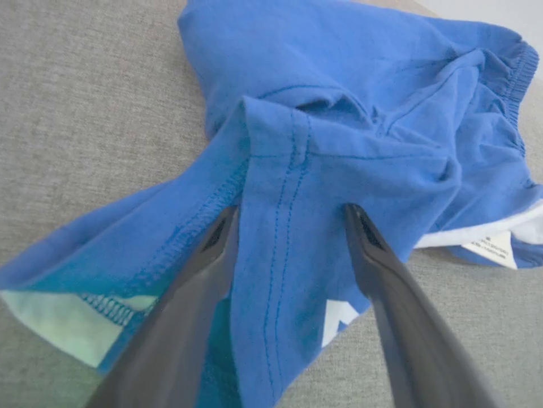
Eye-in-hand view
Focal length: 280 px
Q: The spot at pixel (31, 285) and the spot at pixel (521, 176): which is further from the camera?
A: The spot at pixel (521, 176).
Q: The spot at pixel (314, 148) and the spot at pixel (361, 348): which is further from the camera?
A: The spot at pixel (361, 348).
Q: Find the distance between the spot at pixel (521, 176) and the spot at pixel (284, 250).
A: ~151 millimeters.
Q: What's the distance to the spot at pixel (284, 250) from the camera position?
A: ~104 millimeters.
